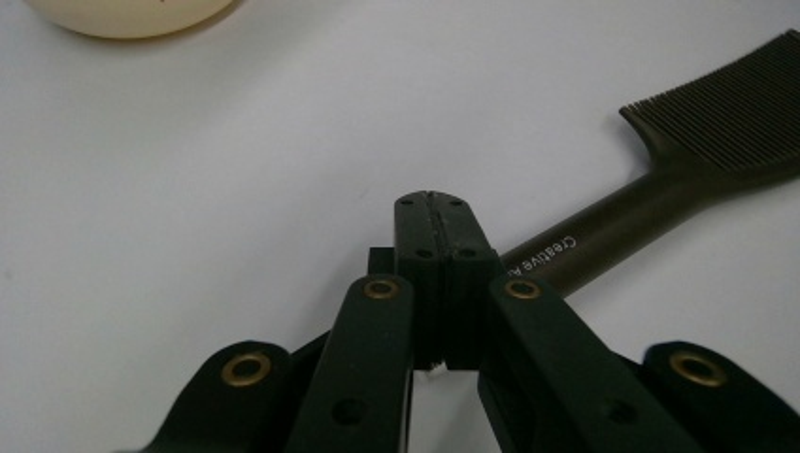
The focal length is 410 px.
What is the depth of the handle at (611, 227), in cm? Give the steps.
Physical span ≈ 1.8 cm
Edge pixels: (597, 202), (627, 255)
Apparent span = √((627 - 597)² + (255 - 202)²) = 61 px
Depth = focal length × physical span / apparent span = 410 × 1.8 / 61 = 12.1 cm
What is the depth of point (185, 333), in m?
0.116
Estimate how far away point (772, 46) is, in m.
0.176
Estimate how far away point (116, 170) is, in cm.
14.0
